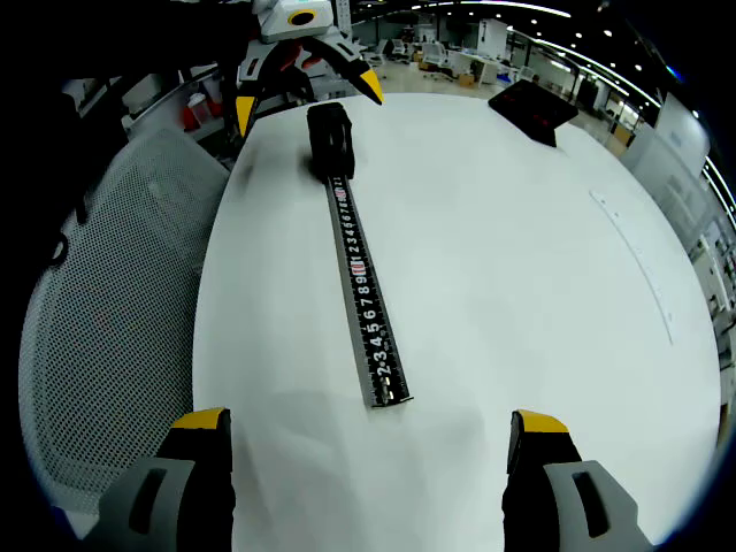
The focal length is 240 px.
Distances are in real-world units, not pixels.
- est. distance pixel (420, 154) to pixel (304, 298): 23.8 cm
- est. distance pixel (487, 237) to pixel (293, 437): 23.2 cm
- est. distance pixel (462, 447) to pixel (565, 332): 13.3 cm
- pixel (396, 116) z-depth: 34.6 cm
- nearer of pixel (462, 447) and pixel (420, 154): pixel (462, 447)
